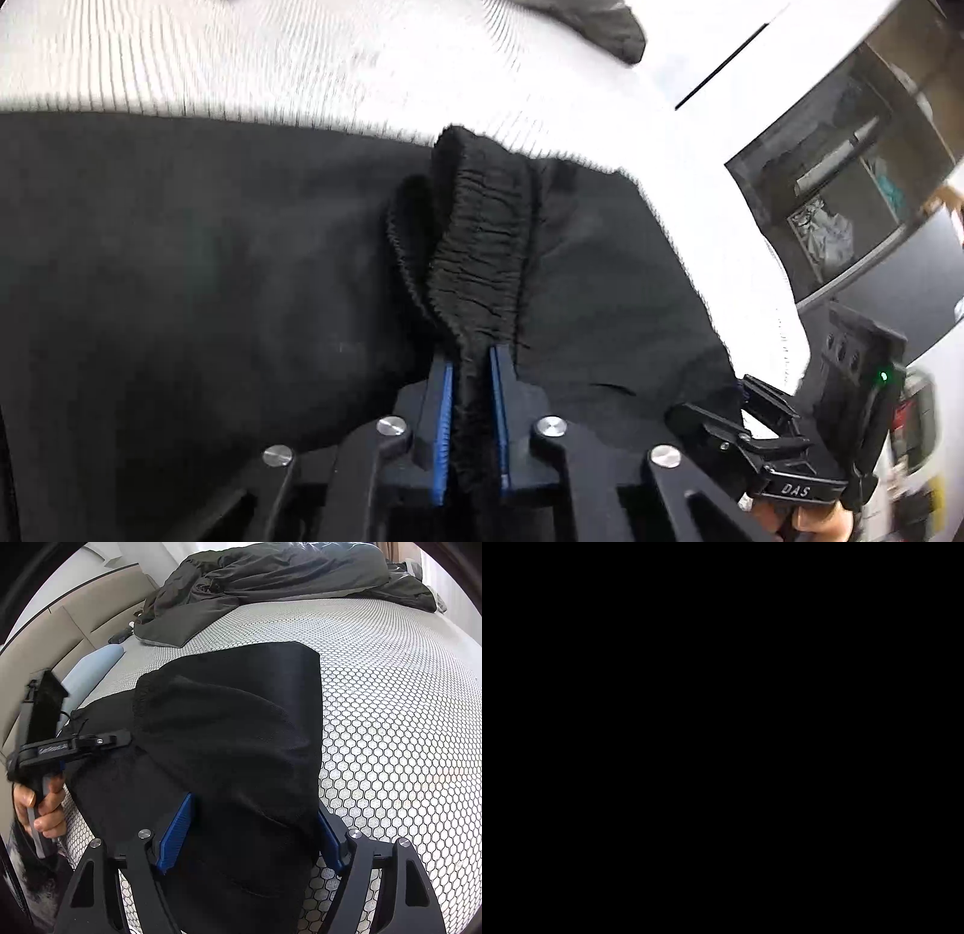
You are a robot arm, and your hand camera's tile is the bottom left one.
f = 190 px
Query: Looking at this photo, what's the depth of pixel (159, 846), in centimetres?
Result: That's 6.7 centimetres.
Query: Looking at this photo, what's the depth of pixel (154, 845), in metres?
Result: 0.067 metres, roughly.
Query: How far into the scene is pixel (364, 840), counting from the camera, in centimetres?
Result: Around 6.3 centimetres.
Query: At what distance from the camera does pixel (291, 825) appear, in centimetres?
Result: Depth: 9.9 centimetres.
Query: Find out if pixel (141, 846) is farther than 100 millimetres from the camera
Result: no
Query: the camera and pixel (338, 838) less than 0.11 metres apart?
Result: yes
